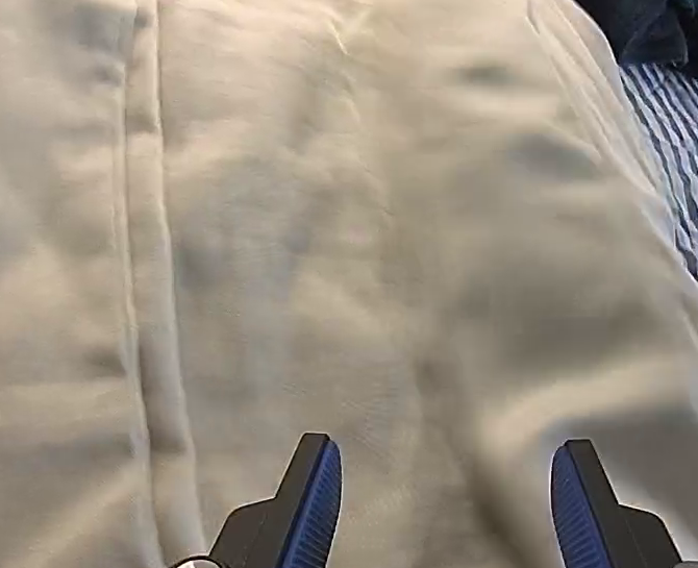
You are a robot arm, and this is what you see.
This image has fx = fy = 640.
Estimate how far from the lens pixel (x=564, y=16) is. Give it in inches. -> 15.8
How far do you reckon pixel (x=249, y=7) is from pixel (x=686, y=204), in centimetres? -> 33.8
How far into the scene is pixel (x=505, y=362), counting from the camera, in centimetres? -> 26.6
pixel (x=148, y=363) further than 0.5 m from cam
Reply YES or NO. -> NO
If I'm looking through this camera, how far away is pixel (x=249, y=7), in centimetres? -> 30.9
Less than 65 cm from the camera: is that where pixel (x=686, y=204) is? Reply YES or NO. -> YES
